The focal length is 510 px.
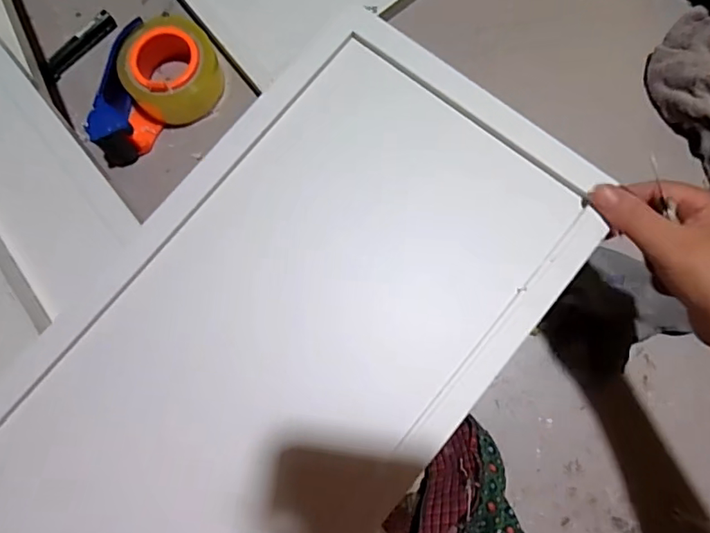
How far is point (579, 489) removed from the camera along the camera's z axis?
18.90 inches

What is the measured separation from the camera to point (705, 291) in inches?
11.93

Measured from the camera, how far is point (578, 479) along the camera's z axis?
48.1cm

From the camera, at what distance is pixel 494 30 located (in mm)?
608

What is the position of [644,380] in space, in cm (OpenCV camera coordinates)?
(27.9, 11.0, 49.6)

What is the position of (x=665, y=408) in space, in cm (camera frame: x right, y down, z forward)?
(29.5, 13.5, 48.7)

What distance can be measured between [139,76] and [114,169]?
104 millimetres

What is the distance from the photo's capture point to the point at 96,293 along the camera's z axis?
1.142ft

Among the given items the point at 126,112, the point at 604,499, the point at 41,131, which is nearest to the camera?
the point at 41,131

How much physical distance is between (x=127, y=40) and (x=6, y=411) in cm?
39.8

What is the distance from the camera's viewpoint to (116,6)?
60.8 cm

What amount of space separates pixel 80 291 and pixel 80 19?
421 millimetres

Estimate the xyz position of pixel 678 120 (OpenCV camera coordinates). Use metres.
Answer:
(0.333, -0.150, 0.536)

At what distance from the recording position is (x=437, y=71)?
369 mm

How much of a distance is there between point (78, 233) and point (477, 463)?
1.235ft

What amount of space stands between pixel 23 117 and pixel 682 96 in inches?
23.98

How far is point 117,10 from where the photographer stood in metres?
0.607

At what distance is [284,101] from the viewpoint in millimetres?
370

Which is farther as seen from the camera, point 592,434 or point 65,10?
point 65,10

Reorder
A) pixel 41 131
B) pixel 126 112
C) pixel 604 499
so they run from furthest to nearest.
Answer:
pixel 126 112, pixel 604 499, pixel 41 131

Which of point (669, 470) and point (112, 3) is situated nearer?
point (669, 470)

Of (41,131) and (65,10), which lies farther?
(65,10)

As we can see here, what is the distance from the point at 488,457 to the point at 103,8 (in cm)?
64.5
